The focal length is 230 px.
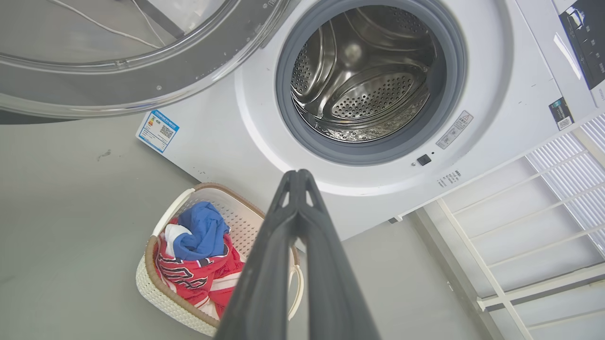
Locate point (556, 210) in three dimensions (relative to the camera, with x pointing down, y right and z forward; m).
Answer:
(0.275, 1.478, 1.251)

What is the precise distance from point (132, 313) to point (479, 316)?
187.0 centimetres

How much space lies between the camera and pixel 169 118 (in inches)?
20.47

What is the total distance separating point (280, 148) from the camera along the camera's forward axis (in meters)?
0.540

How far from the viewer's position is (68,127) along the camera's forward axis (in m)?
0.502

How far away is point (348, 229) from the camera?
2.133 ft

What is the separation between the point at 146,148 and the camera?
606 mm

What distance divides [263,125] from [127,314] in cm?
43.9

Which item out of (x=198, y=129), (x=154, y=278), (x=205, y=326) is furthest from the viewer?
(x=198, y=129)

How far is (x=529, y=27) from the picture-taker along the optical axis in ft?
1.091

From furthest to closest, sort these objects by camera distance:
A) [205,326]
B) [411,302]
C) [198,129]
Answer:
[411,302] → [198,129] → [205,326]

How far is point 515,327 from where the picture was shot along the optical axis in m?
1.298

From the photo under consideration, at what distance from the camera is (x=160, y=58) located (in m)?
0.272

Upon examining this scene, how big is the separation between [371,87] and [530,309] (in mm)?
1654

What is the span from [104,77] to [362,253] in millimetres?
1041

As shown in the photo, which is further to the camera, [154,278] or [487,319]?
[487,319]

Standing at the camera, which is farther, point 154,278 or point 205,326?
point 205,326

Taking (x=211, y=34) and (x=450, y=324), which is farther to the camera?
(x=450, y=324)

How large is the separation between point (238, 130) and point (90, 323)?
0.427 m

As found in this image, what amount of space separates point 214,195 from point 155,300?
21.5 centimetres

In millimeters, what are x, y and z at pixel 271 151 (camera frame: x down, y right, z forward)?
(-28, -69, 545)

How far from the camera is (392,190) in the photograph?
0.551 m

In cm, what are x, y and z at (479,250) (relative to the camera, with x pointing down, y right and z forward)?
(58.4, 119.1, 149.4)
